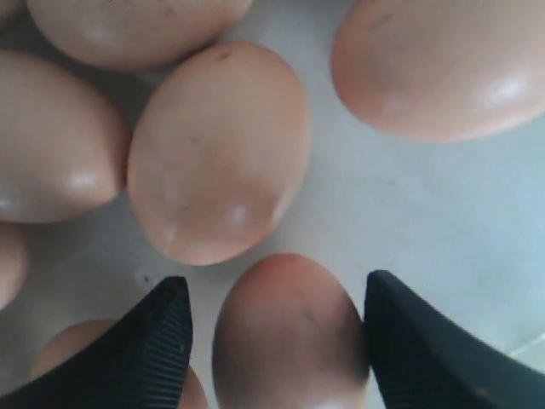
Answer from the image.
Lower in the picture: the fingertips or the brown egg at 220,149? the fingertips
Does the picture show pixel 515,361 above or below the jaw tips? below
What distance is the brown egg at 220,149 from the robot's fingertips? 5 centimetres
